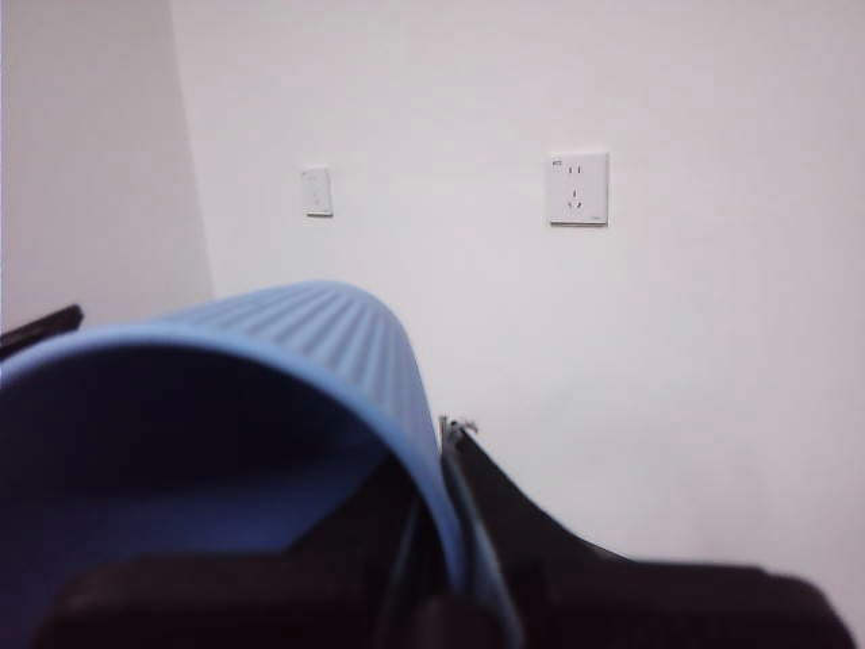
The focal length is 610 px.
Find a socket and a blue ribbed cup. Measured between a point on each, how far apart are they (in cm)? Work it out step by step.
Socket: at (579, 187), depth ≈ 74.6 cm
Blue ribbed cup: at (291, 346), depth ≈ 9.5 cm
Difference across the image ≈ 25.5 cm
Depth difference = 74.6 - 9.5 = 65.1 cm
Straight-line distance = sqrt(difference across the image^2 + depth difference^2) = sqrt(25.5^2 + 65.1^2) = 69.9 cm
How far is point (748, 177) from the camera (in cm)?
63.4
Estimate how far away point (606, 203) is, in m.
0.734
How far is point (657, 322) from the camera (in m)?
0.740
